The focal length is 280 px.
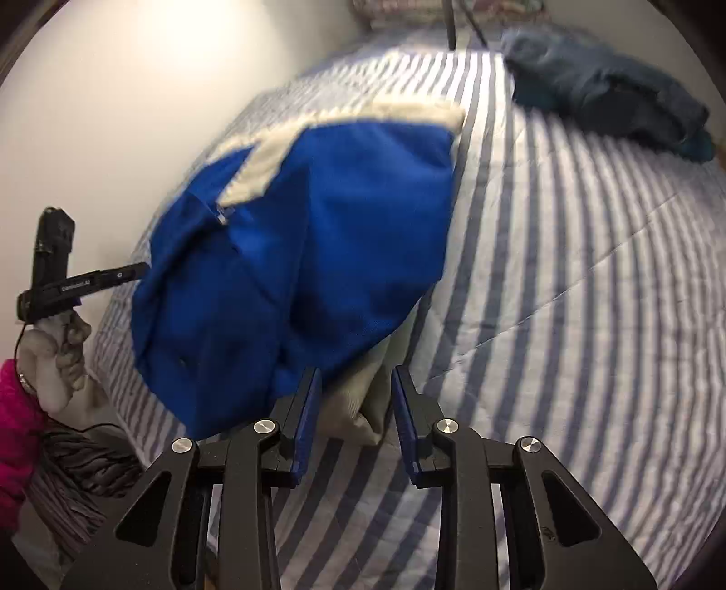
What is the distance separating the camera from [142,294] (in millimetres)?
214

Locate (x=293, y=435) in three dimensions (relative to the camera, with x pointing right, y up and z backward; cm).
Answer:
(-1.8, -3.9, -7.4)

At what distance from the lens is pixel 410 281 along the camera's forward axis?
0.144 m

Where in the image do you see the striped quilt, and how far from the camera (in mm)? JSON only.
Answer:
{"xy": [566, 295], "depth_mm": 143}

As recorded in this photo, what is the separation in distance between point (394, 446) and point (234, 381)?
0.101 m

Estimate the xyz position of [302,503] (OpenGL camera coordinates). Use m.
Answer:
(-0.035, -0.131, -0.146)

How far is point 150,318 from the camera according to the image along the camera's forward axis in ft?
0.700

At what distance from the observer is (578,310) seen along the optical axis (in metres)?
0.136

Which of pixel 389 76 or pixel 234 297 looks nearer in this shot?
pixel 234 297

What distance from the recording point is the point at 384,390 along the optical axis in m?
0.159

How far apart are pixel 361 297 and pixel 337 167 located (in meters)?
0.101

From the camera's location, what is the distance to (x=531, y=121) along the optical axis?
214 millimetres

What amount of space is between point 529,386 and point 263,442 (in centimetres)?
14.0

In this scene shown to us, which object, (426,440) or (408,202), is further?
(408,202)

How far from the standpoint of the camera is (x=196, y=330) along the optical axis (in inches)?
6.88

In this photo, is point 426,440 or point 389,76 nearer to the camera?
point 426,440

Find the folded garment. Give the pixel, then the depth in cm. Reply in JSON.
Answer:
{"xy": [317, 236], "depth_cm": 15.9}

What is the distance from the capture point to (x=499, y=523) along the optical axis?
10.2 centimetres
